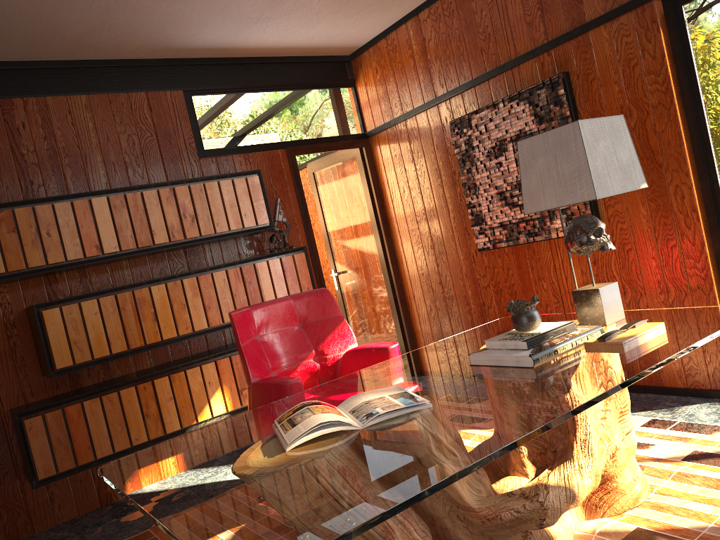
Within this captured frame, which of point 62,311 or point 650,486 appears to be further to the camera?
point 62,311

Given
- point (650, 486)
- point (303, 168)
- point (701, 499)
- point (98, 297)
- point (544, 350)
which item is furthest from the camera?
point (303, 168)

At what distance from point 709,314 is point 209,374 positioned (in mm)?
2634

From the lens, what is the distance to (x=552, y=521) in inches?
75.0

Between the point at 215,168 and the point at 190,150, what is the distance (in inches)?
7.7

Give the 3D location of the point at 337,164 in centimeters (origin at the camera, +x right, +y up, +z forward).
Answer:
(-18, 86, 511)

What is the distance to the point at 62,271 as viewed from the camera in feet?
11.4

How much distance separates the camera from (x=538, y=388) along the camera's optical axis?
168 cm

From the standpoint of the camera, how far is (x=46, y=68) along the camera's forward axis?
3.63 meters

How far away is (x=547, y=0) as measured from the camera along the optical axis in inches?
132

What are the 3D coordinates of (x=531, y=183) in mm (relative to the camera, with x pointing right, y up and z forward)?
(632, 319, 2291)

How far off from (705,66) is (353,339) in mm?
2080

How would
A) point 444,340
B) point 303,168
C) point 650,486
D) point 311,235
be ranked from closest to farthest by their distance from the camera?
point 650,486 < point 444,340 < point 311,235 < point 303,168

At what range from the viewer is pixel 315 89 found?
184 inches

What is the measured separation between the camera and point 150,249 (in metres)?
3.57

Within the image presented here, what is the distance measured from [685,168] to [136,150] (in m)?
3.08

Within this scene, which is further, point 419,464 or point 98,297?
point 98,297

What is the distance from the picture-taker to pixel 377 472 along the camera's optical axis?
1.34 m

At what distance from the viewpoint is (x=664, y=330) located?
77.3 inches

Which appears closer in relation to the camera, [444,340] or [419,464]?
[419,464]

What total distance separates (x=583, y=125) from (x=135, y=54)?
9.41 ft

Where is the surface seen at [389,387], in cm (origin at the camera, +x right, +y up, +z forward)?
(9, -38, 201)

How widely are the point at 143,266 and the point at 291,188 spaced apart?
46.9 inches
